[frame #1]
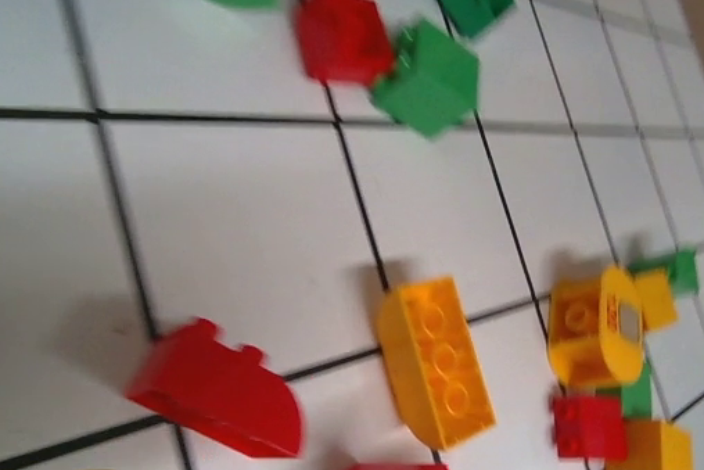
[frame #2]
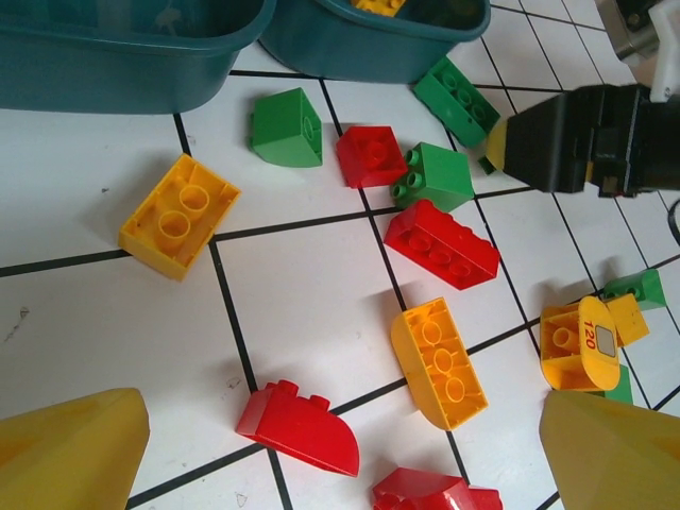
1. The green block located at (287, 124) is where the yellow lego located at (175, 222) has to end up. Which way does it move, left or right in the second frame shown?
right
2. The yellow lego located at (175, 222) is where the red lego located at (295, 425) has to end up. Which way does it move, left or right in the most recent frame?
left
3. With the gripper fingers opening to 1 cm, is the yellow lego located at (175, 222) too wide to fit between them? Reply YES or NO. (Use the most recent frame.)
YES
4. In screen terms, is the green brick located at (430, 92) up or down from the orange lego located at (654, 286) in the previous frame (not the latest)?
up
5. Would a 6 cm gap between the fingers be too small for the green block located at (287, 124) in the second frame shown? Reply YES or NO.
NO
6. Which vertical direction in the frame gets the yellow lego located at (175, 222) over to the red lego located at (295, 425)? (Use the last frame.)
down
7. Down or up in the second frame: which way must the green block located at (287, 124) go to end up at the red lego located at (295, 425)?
down
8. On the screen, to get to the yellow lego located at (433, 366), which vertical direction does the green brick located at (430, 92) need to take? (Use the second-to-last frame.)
down
